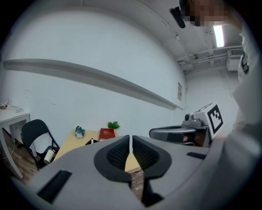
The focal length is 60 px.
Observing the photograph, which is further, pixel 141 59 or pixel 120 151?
pixel 141 59

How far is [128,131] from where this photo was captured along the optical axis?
1009 mm

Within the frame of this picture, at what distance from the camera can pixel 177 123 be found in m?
1.899

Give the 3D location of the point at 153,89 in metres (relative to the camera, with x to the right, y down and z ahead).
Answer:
(0.396, -0.274, 1.023)

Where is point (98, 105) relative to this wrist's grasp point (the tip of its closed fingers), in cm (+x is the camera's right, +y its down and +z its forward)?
(-43.4, -5.5, 65.4)

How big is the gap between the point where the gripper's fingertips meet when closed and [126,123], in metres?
0.904

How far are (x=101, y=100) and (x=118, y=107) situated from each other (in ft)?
0.885

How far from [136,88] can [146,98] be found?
291 millimetres

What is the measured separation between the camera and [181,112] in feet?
6.526

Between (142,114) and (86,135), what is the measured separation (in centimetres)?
93.2

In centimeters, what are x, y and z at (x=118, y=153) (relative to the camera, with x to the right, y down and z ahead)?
(-1.6, 6.2, 6.7)

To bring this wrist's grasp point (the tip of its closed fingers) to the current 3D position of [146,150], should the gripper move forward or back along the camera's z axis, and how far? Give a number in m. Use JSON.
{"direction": "back", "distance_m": 0.046}

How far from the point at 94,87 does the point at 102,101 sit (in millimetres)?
204

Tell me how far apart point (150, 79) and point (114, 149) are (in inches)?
43.33

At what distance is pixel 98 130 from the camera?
0.772 metres

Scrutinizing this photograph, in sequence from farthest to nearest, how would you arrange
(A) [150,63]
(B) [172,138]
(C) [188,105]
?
1. (C) [188,105]
2. (A) [150,63]
3. (B) [172,138]

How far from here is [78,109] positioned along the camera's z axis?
0.636 m

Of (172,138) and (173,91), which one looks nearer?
(172,138)

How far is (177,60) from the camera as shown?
1.667 meters

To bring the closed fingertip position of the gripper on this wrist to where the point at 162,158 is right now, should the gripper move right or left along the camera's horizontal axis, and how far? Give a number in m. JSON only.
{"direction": "right", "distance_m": 0.019}

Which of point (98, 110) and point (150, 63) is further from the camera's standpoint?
point (150, 63)

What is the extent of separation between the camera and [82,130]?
1.914ft

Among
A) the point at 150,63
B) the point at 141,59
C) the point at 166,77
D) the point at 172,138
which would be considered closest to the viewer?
the point at 172,138

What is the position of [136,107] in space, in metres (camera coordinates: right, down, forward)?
(0.096, 0.048, 1.061)

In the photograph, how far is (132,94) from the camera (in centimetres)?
100.1

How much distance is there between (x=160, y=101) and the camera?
1.399m

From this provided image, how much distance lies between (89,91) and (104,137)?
58.2cm
